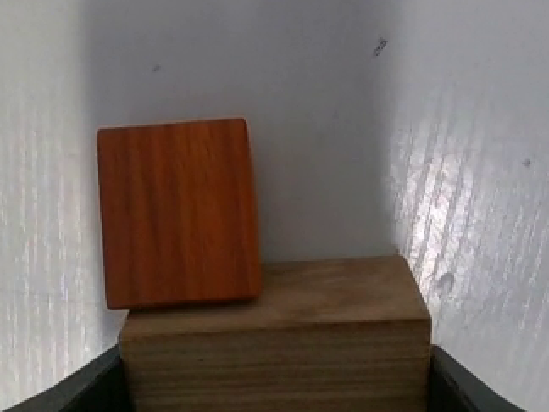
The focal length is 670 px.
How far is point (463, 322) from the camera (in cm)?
16.1
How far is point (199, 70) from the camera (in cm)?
13.6
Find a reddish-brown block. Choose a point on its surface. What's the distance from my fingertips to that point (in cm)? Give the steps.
Where the fingertips would meet: pixel (282, 356), depth ≈ 14.9 cm
Reddish-brown block: pixel (178, 183), depth ≈ 12.7 cm
Forward = object depth - fingertip depth = 12.7 - 14.9 = -2.2 cm
Right of the fingertips ≈ -1.9 cm
Down from the fingertips ≈ -3.5 cm
Distance = √(forward² + right² + down²) = √((-2.2)² + (-1.9)² + (-3.5)²) = 4.5 cm
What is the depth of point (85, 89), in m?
0.14
